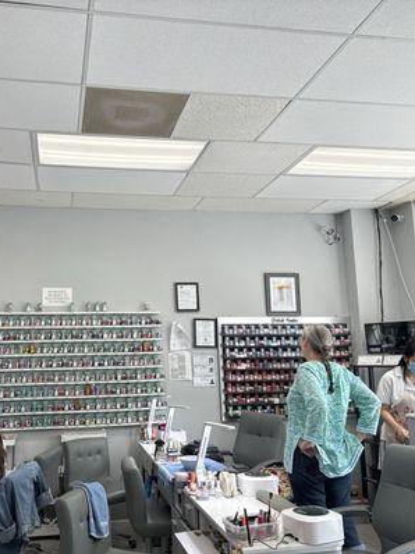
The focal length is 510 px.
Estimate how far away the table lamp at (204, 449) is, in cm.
293.4
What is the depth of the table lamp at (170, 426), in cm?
414.5
